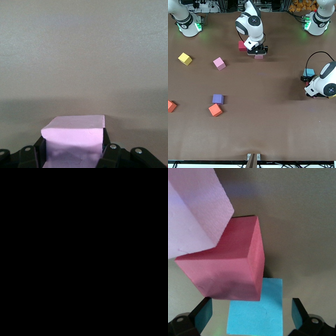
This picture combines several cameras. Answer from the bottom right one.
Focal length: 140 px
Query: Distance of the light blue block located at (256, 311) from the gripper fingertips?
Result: 0.017 meters
